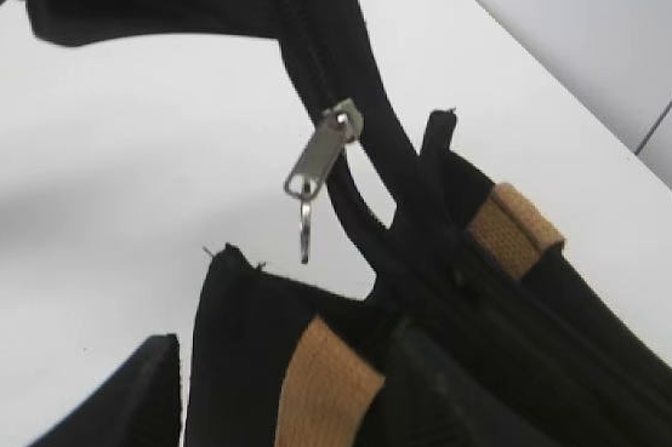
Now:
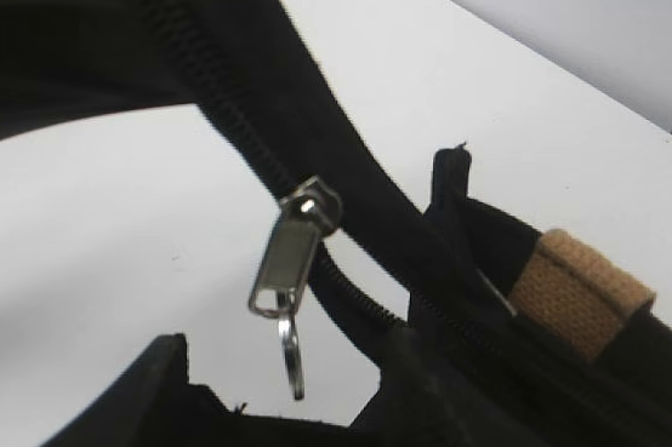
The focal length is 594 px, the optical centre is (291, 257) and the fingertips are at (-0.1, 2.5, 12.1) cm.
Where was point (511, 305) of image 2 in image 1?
[465, 235]
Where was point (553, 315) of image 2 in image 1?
[493, 248]
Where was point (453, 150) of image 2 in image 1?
[444, 112]
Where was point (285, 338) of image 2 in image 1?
[304, 217]
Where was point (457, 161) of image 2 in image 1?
[446, 121]
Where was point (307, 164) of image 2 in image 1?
[345, 91]
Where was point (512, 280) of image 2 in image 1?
[468, 218]
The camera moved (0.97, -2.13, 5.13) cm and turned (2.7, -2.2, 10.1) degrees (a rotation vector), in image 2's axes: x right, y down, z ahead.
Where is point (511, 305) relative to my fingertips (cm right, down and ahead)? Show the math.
Same point in image 1: (465, 235)
Lens distortion: small
With the camera's turn undone = (465, 235) rotated by (-2.7, 2.2, -10.1) degrees = (485, 230)
Parallax in y = 230 - 305 = -75 px
Pixels from centre = 230 - 257 = -27 px
Depth = (focal length * move down - pixels from centre * move ahead) / parallax = (594 * (-2.13) - (-27) * 5.13) / (-75) = (-1265.22 - (-138.51)) / (-75) = -1126.71 / (-75) = 15.0 cm
Right of the camera = (x - centre x) * depth / focal length = (511 - 291) * 15.0 / 594 = 5.6 cm
Down from the camera = (y - centre y) * depth / focal length = (305 - 257) * 15.0 / 594 = 1.2 cm
Offset = (right, down, depth) - fingertips = (5.6, 1.2, 15.0) - (-0.1, 2.5, 12.1) = (5.7, -1.3, 2.9) cm
Is that point where the fingertips would close? no
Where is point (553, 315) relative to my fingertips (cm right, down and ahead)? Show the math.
Same point in image 1: (493, 248)
Lens distortion: small
With the camera's turn undone = (493, 248) rotated by (-2.7, 2.2, -10.1) degrees = (516, 238)
Parallax in y = 238 - 315 = -77 px
Pixels from centre = 238 - 257 = -19 px
Depth = (focal length * move down - pixels from centre * move ahead) / parallax = (594 * (-2.13) - (-19) * 5.13) / (-77) = (-1265.22 - (-97.47)) / (-77) = -1167.75 / (-77) = 15.2 cm
Right of the camera = (x - centre x) * depth / focal length = (553 - 291) * 15.2 / 594 = 6.7 cm
Down from the camera = (y - centre y) * depth / focal length = (315 - 257) * 15.2 / 594 = 1.5 cm
Offset = (right, down, depth) - fingertips = (6.7, 1.5, 15.2) - (-0.1, 2.5, 12.1) = (6.8, -1.0, 3.1) cm
Is that point where the fingertips would close? no
